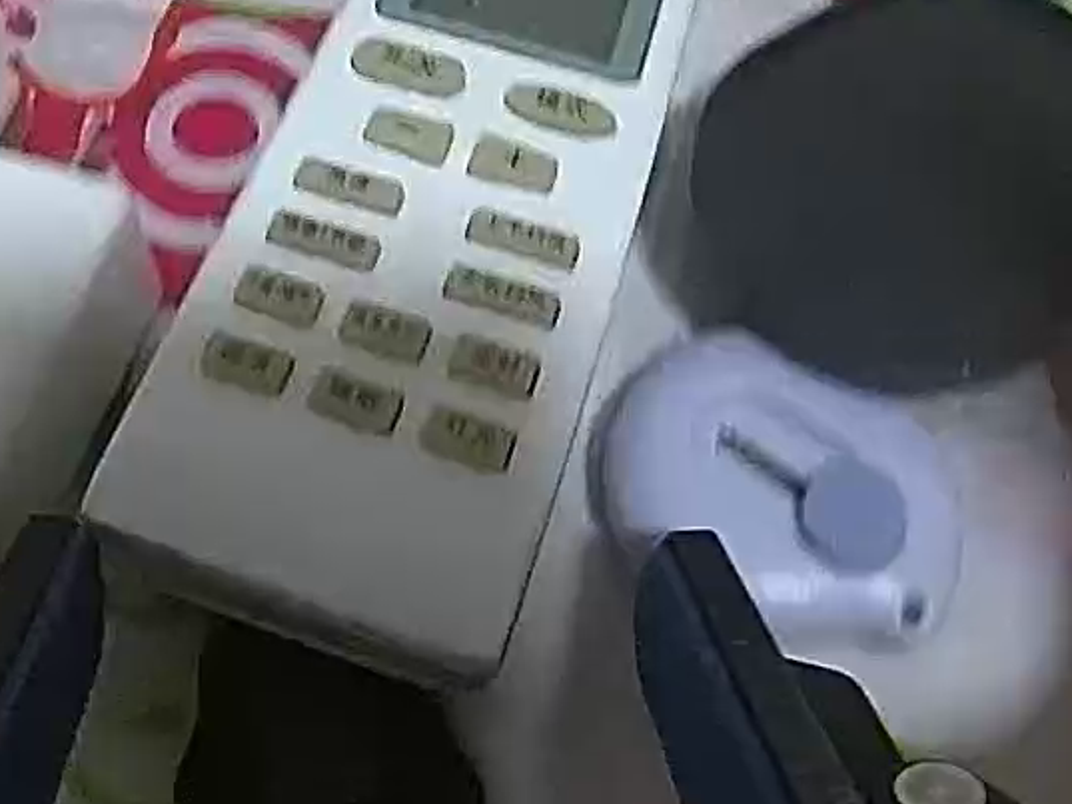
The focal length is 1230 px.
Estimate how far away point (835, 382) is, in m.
0.133
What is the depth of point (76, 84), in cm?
17.5
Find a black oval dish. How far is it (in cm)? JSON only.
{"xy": [939, 162], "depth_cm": 14.4}
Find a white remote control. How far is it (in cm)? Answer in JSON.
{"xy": [350, 423], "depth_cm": 12.1}
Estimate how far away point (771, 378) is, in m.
0.135
